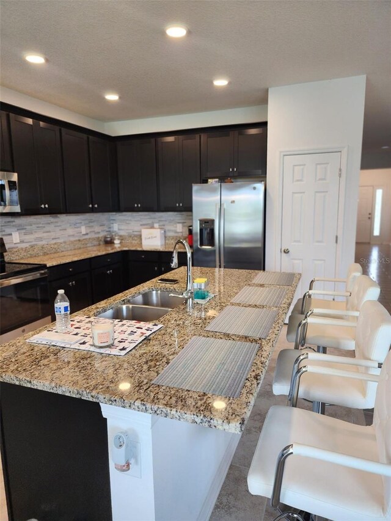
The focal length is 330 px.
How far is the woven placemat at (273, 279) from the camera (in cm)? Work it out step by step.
Opposite edges: (254, 277), (293, 279)
True size ≈ 29.6 cm
Apparent size = sqrt((293 - 254)^2 + (279 - 277)^2) = 39 px
Distance = focal length * true size / apparent size = 330 * 29.6 / 39 = 250.5 cm
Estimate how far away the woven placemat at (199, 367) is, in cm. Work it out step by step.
Opposite edges: (153, 383), (258, 344)
True size ≈ 39.1 cm
Apparent size = sqrt((258 - 153)^2 + (383 - 344)^2) = 112 px
Distance = focal length * true size / apparent size = 330 * 39.1 / 112 = 115.2 cm
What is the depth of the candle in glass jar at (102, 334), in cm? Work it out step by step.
Opposite edges: (102, 318), (102, 347)
True size ≈ 11.7 cm
Apparent size = 347 - 318 = 29 px
Distance = focal length * true size / apparent size = 330 * 11.7 / 29 = 133.1 cm
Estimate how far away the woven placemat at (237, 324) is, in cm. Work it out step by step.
Opposite edges: (211, 321), (271, 327)
True size ≈ 29.9 cm
Apparent size = sqrt((271 - 211)^2 + (327 - 321)^2) = 60 px
Distance = focal length * true size / apparent size = 330 * 29.9 / 60 = 164.4 cm
